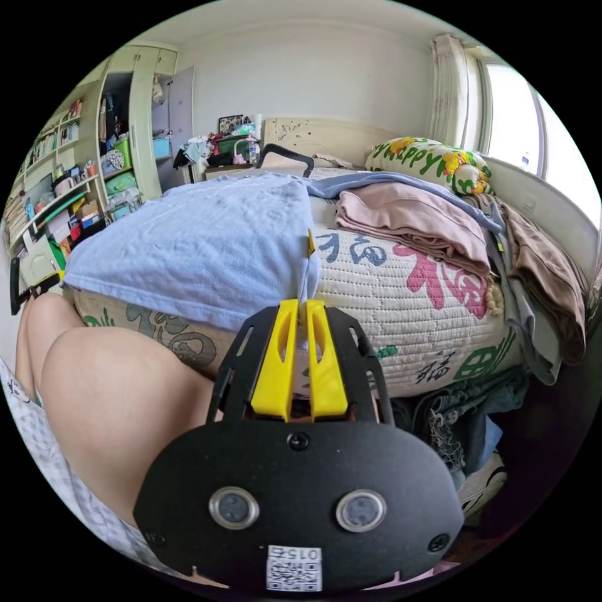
Prompt: Give the 3D distance separating the spot at pixel (272, 394) and the spot at pixel (250, 355). Use m. Number only.
Response: 0.023

Prompt: Can you tell me whether the spot at pixel (352, 236) or the spot at pixel (250, 355) is closer to the camera?
Response: spot at pixel (250, 355)

Prompt: So how far is the spot at pixel (352, 236) from the spot at pixel (344, 154) in m? Number only.
Response: 2.070

